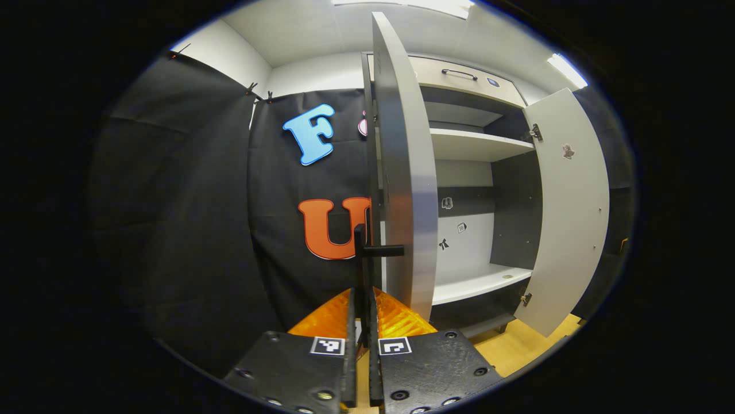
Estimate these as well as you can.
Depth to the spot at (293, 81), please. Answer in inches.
about 34 in
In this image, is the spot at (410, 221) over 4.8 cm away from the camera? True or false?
true
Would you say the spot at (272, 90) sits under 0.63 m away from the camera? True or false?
false
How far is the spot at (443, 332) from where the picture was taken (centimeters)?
about 6 cm
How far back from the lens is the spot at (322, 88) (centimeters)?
about 81 cm
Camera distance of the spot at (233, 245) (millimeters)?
about 618 mm
